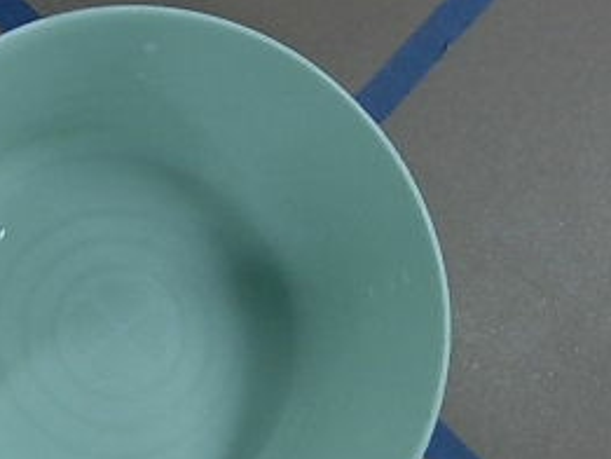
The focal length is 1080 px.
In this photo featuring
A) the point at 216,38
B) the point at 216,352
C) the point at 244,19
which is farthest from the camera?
the point at 244,19

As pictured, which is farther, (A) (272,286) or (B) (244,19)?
(B) (244,19)

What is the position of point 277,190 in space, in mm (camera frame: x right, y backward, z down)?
(-7, -247, -9)

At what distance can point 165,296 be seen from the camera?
24.6cm

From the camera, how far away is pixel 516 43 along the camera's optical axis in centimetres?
30.5

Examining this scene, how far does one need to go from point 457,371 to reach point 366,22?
0.09 m

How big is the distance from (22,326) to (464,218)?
11.8 cm

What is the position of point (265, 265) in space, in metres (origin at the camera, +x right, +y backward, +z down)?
(-0.009, -0.253, 0.008)

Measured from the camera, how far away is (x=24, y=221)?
238 mm

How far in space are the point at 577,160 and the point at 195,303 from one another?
0.384 feet

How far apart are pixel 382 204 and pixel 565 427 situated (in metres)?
0.09

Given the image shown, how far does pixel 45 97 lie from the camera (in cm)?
22.6

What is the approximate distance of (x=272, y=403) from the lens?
0.800ft

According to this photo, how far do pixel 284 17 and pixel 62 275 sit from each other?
9.2cm

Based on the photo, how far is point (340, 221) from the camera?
241mm

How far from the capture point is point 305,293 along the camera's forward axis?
249mm

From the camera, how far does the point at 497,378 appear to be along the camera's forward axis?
27.7 cm

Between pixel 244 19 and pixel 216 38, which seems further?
pixel 244 19

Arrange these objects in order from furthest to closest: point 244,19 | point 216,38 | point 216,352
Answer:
1. point 244,19
2. point 216,352
3. point 216,38

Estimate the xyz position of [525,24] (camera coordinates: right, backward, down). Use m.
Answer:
(0.059, -0.307, -0.056)

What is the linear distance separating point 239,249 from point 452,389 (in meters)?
0.07

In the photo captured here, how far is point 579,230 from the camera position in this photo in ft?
0.97

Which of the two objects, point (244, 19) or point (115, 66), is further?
point (244, 19)
